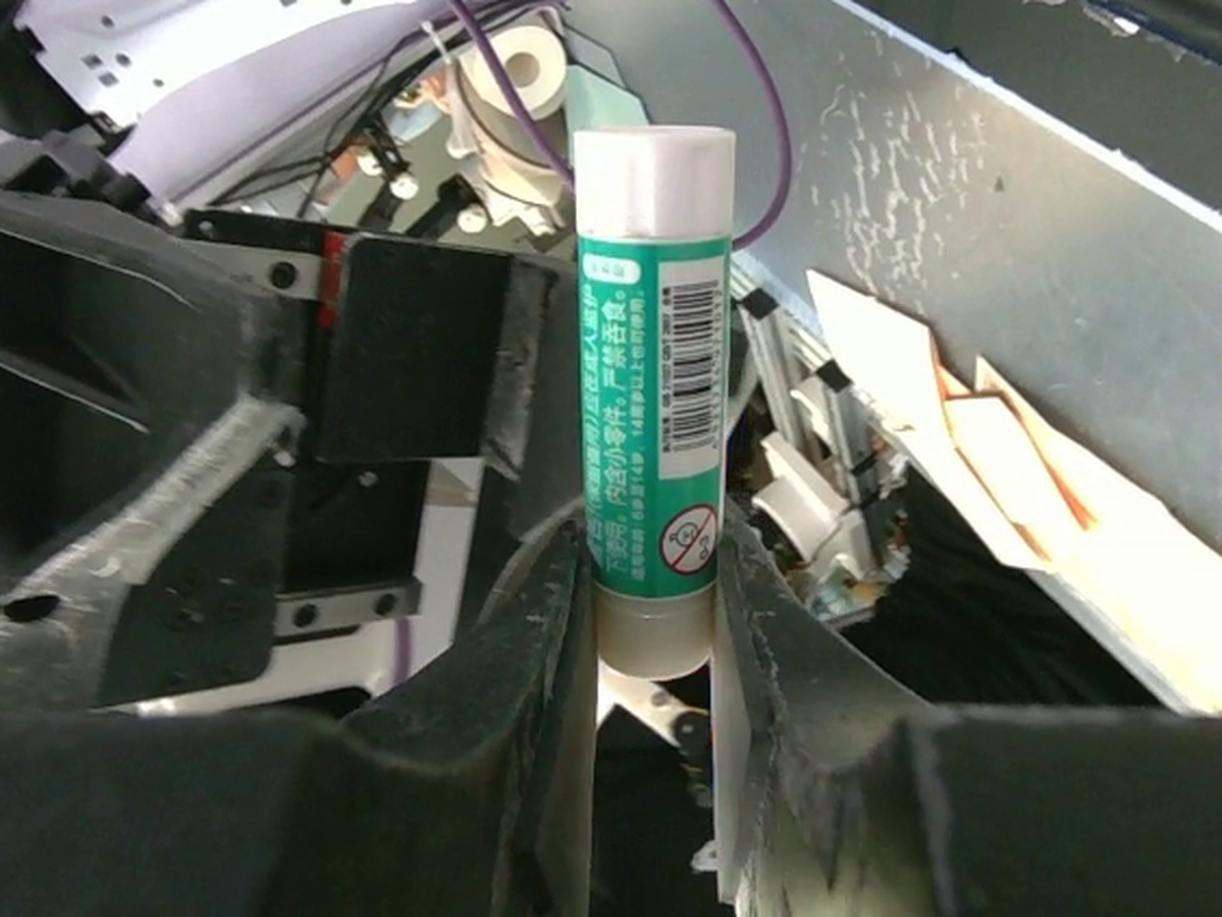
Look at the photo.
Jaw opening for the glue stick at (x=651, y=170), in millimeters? 18
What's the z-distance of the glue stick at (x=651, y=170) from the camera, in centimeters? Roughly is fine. 11
